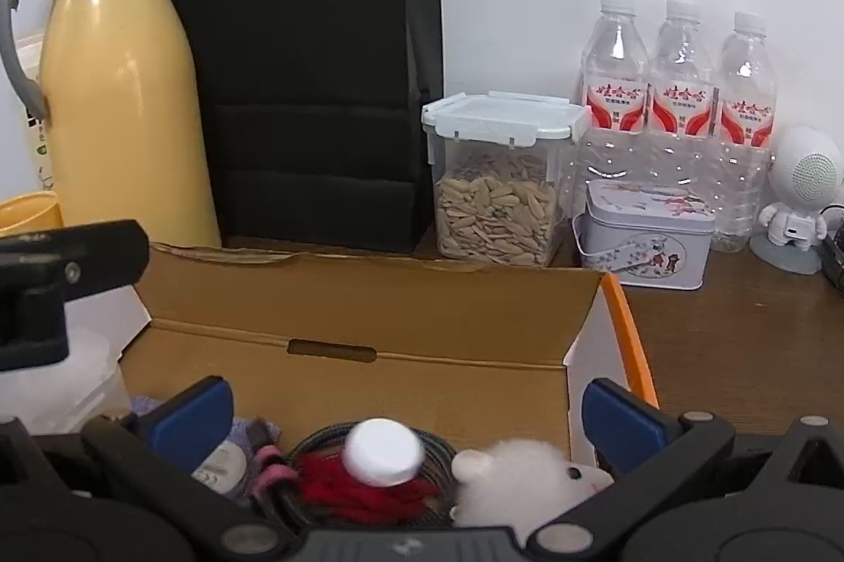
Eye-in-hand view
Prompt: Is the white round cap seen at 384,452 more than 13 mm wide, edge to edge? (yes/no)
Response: Yes.

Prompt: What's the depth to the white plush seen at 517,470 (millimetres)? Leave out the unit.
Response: 187

